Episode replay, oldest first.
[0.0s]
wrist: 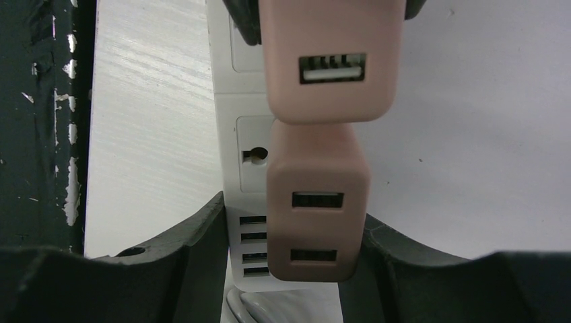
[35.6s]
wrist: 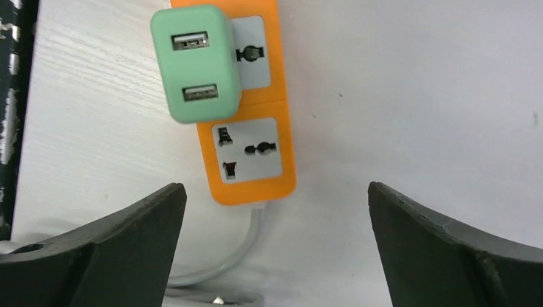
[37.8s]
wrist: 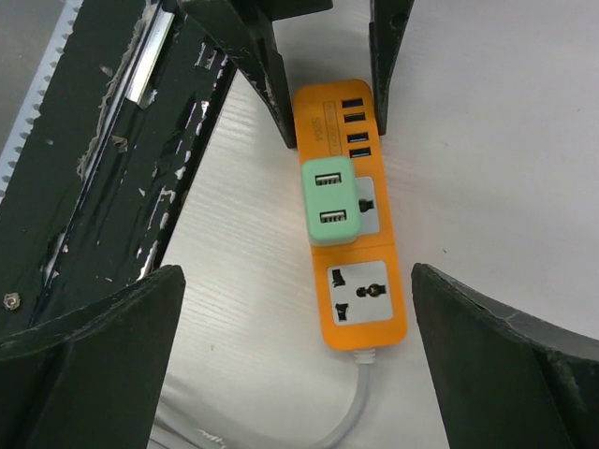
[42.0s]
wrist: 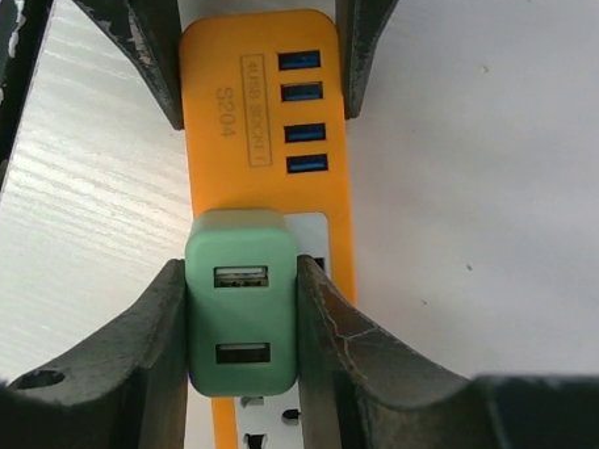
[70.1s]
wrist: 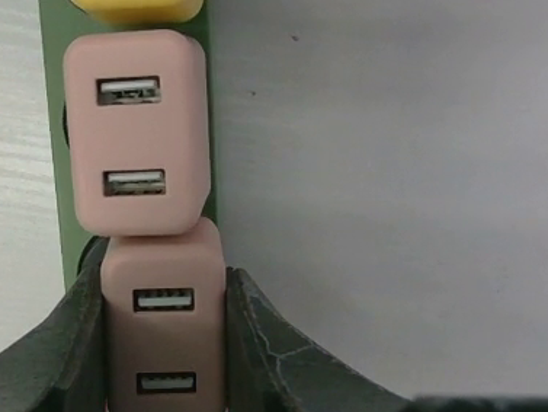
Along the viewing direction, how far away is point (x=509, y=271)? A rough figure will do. About 22 cm from the camera.
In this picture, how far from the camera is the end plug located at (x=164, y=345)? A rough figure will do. Looks like 12 cm.
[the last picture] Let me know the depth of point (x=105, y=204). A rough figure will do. I'd estimate 12 cm.
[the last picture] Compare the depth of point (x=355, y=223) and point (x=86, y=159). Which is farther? Point (x=355, y=223) is more distant.
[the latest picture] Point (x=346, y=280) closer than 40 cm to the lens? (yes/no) Yes.
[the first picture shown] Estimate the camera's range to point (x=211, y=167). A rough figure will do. Close to 16 cm.
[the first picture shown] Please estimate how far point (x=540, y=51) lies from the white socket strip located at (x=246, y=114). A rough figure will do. Around 14 cm, point to point.
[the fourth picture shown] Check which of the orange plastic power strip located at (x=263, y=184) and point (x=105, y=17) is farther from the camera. I think the orange plastic power strip located at (x=263, y=184).
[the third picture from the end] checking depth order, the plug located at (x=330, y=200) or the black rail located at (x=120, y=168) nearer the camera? The nearer one is the plug.
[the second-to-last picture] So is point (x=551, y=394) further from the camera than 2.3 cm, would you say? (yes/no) Yes.
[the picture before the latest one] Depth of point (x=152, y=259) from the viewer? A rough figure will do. About 21 cm.
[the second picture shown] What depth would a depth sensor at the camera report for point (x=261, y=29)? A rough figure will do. I'd estimate 15 cm.
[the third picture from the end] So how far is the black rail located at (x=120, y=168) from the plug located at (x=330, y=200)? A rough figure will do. It's about 16 cm.
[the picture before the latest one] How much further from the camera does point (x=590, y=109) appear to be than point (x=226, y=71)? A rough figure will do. My estimate is 4 cm.
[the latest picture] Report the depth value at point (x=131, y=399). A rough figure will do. The depth is 12 cm.
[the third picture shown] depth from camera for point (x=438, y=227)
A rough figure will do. About 26 cm from the camera.
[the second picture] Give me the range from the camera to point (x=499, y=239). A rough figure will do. 8 cm, roughly.
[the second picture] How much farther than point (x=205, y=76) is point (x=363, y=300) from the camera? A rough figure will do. 14 cm more distance.
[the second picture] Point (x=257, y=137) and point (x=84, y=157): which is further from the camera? Point (x=84, y=157) lies farther out.
